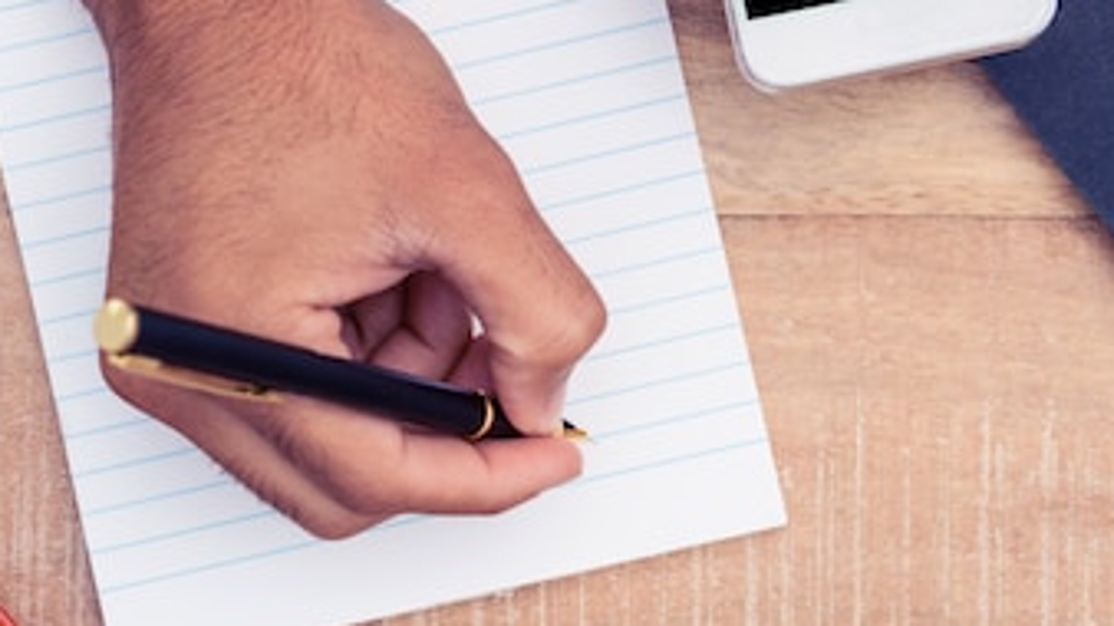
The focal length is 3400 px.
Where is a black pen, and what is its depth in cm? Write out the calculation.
Pixel: (291, 373)
Opposite edges: (97, 331), (578, 436)
Size in the image = sqrt((578 - 97)**2 + (436 - 331)**2) = 492 px
Actual size ~ 9.6 cm
Depth = focal length * actual size / size in the image = 3400 * 9.6 / 492 = 66.3 cm
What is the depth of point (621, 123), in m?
0.776
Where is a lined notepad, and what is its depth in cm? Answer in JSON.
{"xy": [538, 44], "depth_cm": 77.6}
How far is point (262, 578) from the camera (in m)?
0.775
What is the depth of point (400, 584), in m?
0.775
